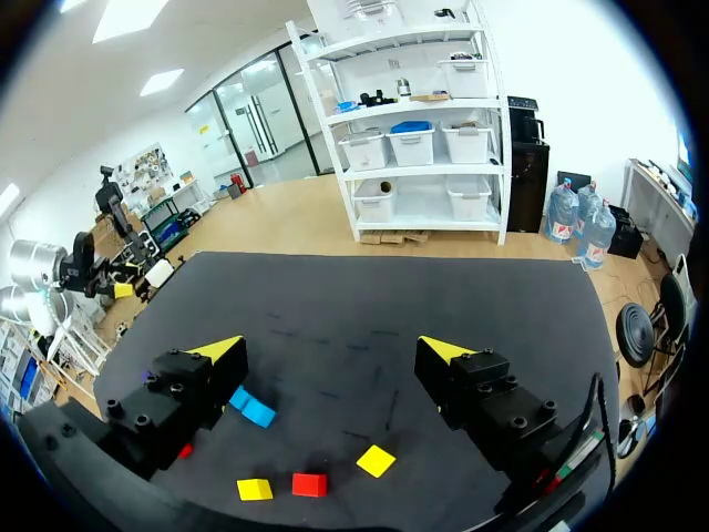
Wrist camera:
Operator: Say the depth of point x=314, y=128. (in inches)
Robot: 122 inches
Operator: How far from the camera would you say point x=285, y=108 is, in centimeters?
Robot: 301 centimeters
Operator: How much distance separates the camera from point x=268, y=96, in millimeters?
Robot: 2946 millimeters
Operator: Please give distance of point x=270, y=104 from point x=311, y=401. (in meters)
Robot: 3.96 meters
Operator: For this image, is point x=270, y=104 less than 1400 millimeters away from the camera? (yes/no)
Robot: no
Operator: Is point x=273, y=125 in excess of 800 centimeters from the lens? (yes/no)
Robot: no
